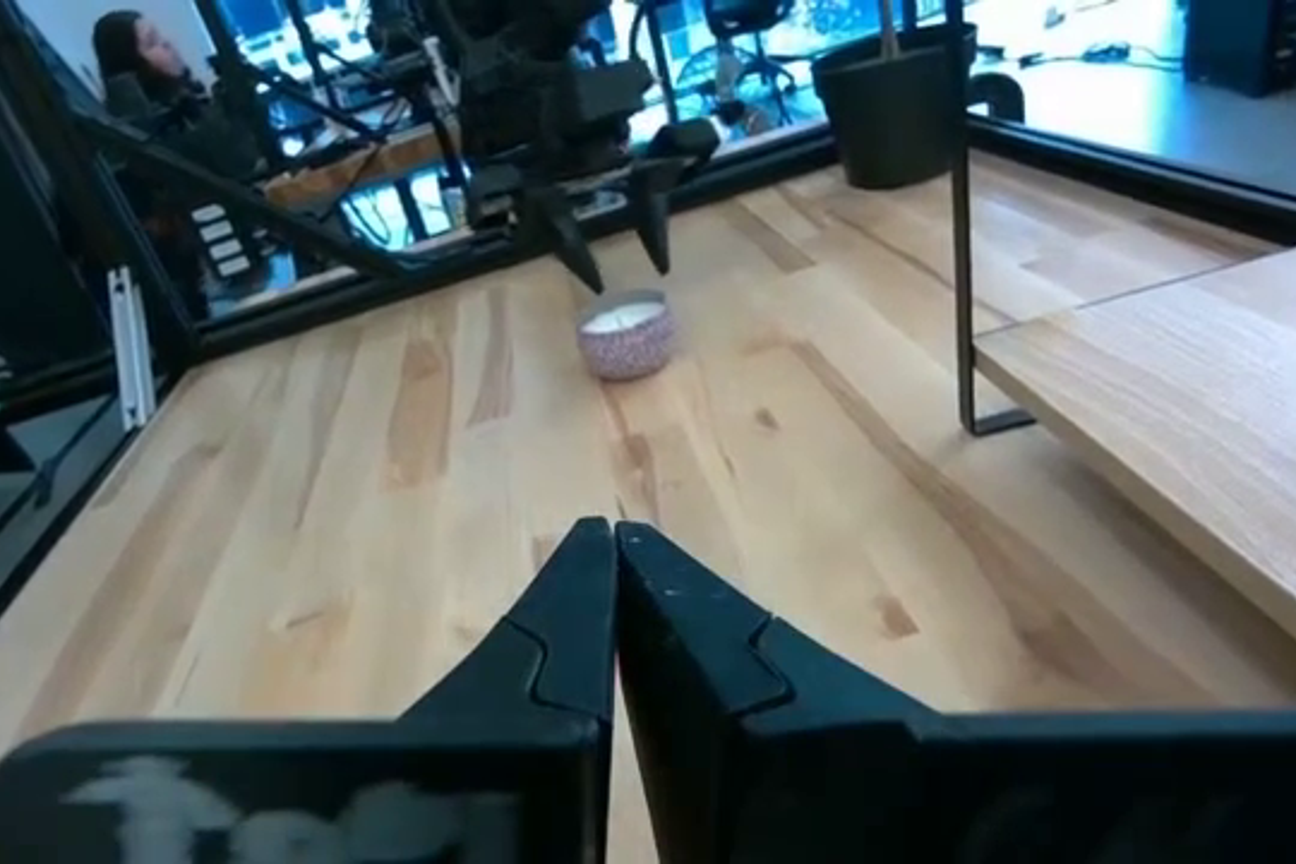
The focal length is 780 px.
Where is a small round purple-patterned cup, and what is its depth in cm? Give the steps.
Pixel: (622, 322)
Endpoints: (579, 336), (673, 336)
Size in pixels = 673 - 579 = 94 px
Actual size: about 5.6 cm
Depth = focal length * actual size / size in pixels = 780 * 5.6 / 94 = 46.5 cm
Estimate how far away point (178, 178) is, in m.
0.67
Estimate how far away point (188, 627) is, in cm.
38.7
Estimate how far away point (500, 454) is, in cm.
44.4
